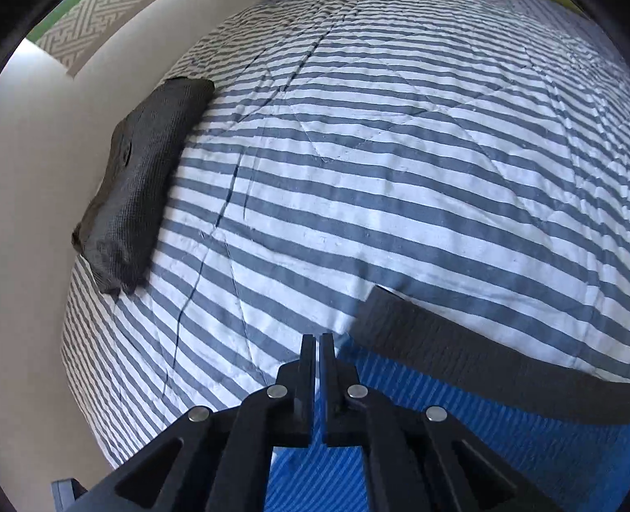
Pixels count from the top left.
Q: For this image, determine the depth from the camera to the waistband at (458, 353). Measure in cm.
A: 9.8 centimeters
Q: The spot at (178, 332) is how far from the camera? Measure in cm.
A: 17.7 centimeters
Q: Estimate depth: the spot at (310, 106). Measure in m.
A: 0.189 meters
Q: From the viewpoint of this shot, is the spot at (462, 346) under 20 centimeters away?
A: yes
